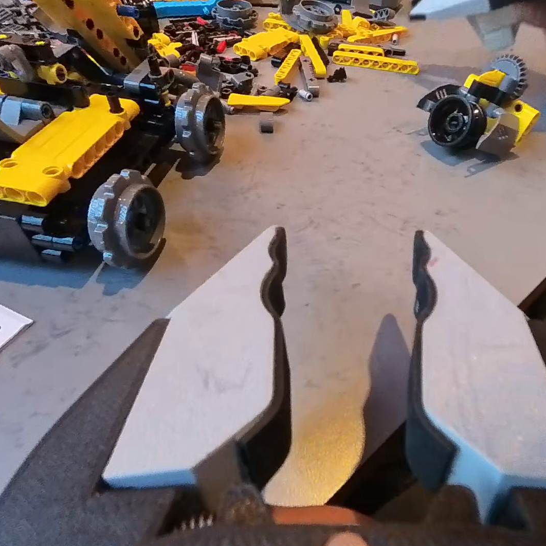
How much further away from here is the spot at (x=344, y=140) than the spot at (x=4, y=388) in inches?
~4.0 inches
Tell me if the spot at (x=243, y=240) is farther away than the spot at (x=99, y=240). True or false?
True
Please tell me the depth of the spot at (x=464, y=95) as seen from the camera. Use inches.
~9.8 inches
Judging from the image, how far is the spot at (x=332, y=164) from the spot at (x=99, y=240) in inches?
~5.3 inches
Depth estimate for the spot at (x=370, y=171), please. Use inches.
~9.4 inches
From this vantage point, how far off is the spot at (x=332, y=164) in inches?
~9.6 inches
